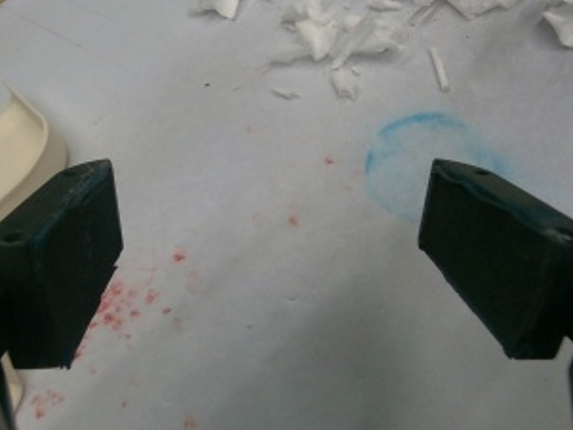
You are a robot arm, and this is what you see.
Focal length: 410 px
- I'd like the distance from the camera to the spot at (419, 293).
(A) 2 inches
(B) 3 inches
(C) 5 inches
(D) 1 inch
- C
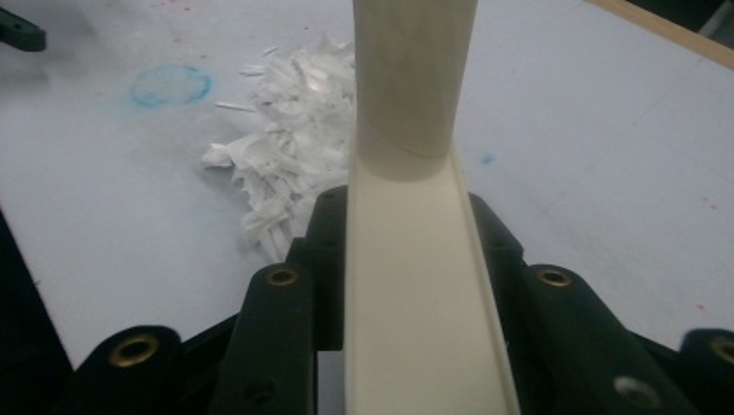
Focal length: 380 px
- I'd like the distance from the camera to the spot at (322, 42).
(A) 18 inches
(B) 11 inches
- B
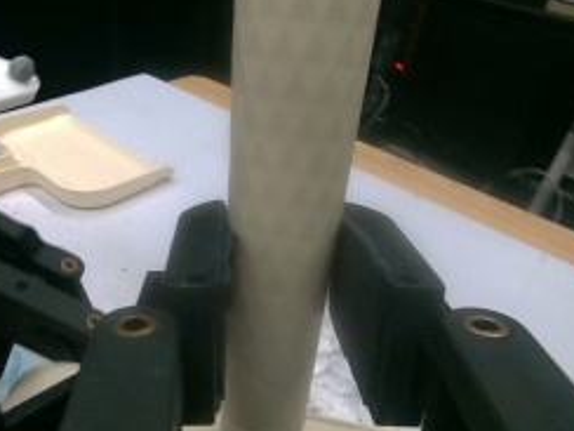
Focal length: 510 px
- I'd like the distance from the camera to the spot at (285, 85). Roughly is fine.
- 3 inches.
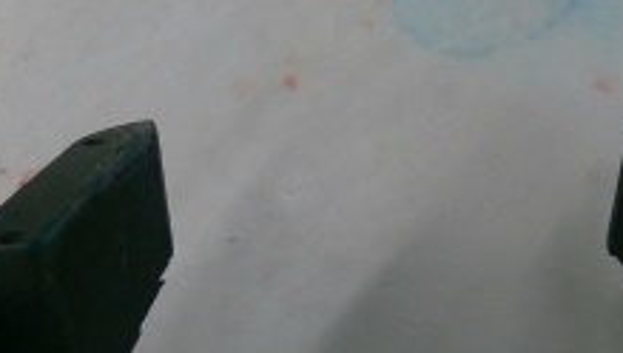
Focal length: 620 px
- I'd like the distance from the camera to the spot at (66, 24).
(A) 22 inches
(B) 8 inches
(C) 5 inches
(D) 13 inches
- B
